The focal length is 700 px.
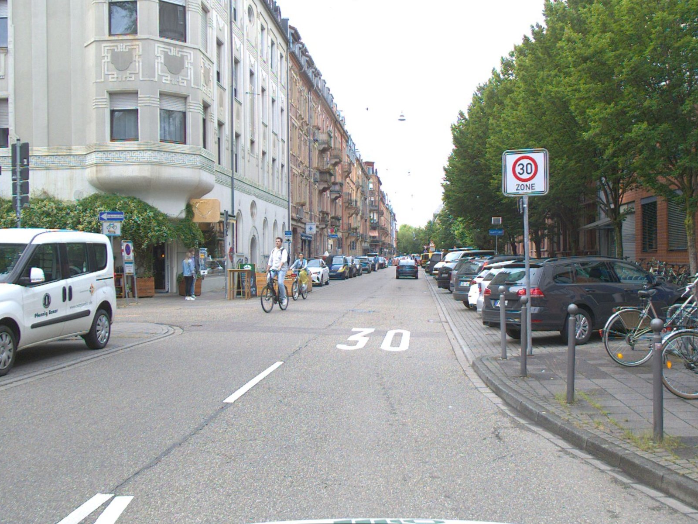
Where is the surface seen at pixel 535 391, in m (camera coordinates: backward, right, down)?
(-7.70, 2.04, 1.34)

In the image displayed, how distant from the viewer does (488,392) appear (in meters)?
8.26

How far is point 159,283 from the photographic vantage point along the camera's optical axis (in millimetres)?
30032

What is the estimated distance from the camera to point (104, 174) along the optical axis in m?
25.7

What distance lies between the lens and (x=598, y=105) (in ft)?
65.0

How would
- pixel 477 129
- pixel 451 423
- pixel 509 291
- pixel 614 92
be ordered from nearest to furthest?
pixel 451 423 < pixel 509 291 < pixel 614 92 < pixel 477 129

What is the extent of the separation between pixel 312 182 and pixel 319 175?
4772mm

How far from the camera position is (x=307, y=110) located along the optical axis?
192ft

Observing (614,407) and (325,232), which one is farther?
(325,232)

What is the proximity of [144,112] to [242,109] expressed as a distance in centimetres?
1156

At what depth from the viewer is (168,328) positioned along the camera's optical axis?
608 inches

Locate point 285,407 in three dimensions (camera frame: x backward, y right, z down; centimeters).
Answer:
(-731, -66, 143)

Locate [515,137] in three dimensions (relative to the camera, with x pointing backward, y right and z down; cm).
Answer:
(-2808, 665, -472)

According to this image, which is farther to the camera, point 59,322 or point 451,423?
point 59,322

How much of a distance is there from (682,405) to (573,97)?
48.7 feet

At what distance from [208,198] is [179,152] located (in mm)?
4340

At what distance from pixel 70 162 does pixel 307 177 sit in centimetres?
3236

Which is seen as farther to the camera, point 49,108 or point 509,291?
point 49,108

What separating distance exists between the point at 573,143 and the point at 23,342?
80.8ft

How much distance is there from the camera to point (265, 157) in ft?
140

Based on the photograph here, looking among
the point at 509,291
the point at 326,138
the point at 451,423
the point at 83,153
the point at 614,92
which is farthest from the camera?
the point at 326,138

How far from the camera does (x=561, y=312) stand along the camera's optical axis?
12030 mm

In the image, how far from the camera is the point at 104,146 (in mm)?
25645
